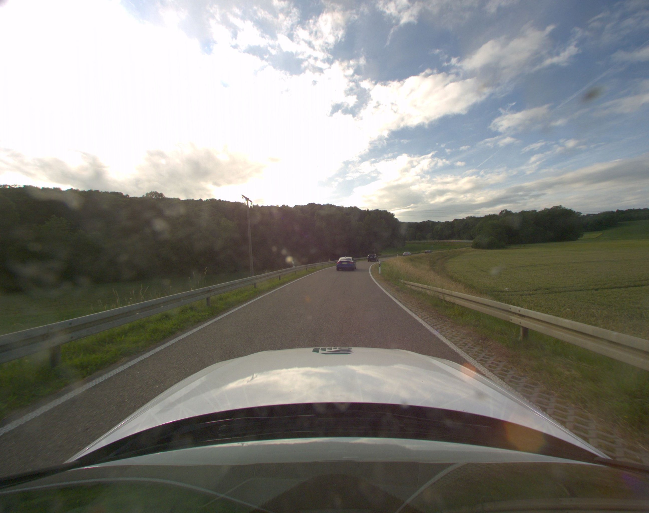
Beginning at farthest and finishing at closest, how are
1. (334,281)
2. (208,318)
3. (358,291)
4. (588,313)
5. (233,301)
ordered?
1. (588,313)
2. (334,281)
3. (358,291)
4. (233,301)
5. (208,318)

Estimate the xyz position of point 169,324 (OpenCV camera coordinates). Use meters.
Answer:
(-3.47, 1.49, 5.30)

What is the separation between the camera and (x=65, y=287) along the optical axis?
238ft

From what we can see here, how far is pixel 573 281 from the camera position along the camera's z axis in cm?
3122

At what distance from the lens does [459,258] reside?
3144 inches

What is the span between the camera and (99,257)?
79.0 m

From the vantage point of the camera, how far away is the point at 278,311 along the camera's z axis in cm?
673

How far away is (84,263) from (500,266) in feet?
378

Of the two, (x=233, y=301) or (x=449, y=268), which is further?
(x=449, y=268)

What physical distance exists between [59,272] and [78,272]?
176 inches

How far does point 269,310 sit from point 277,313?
0.50 m

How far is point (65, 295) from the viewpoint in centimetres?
5428

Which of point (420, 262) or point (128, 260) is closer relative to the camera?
point (420, 262)

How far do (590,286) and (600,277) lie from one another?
22.1ft

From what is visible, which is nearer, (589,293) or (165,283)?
(589,293)

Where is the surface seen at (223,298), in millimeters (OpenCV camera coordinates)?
(-3805, 1556, 8789)

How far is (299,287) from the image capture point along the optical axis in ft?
39.0

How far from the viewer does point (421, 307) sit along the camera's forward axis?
23.4 feet

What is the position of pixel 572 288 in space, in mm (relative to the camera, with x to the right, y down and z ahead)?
(27376, 3734, 27287)

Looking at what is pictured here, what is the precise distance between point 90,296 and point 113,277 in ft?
100

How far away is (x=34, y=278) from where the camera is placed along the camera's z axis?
238 ft

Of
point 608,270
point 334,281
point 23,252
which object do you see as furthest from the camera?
point 23,252

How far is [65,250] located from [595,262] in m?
135
